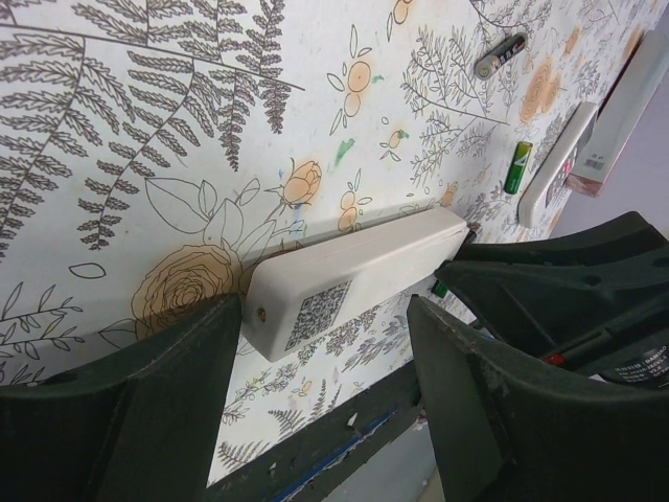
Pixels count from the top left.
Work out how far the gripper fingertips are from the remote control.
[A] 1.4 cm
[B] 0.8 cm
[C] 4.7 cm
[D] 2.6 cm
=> [D]
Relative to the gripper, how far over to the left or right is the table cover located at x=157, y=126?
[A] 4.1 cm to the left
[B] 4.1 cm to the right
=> [A]
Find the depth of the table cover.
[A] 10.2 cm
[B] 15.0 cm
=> [A]
